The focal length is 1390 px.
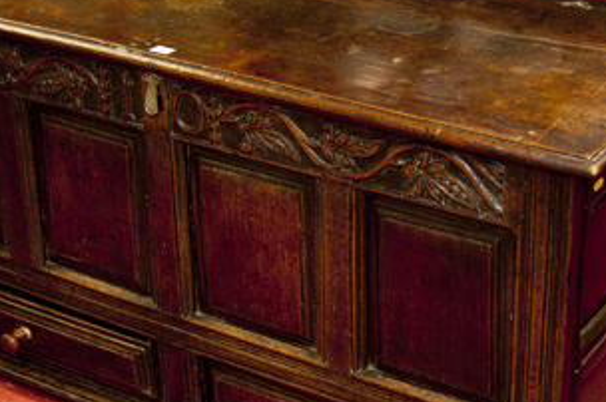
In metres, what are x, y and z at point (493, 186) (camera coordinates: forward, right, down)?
(2.35, 0.32, -0.03)

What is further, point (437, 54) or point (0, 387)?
point (0, 387)

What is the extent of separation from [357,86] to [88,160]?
0.68 m

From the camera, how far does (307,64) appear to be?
2.61 meters

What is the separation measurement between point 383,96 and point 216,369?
0.81 m

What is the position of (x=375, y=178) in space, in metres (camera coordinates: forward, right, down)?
(2.49, 0.13, -0.04)

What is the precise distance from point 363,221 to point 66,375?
1.02 metres

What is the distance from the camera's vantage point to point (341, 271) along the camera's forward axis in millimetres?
2622

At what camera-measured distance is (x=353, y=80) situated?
2537 millimetres

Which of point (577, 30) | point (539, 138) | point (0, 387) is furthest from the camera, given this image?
point (0, 387)

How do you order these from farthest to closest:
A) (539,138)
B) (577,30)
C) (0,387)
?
(0,387)
(577,30)
(539,138)

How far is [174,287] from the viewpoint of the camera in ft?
9.49

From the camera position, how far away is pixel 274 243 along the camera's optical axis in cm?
271

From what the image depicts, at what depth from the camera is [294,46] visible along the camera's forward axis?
2688 mm

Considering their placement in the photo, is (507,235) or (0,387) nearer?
(507,235)

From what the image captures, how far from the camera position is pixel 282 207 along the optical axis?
8.72ft

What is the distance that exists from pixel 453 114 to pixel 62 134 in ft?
3.01

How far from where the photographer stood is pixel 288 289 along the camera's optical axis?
2736mm

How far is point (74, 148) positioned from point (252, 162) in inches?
17.8

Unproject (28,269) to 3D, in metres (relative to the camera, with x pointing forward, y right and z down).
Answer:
(3.12, -0.62, 0.16)

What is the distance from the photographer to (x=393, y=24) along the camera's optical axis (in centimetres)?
277

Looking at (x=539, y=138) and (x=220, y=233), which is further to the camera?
(x=220, y=233)

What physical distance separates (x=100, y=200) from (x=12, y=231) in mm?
286
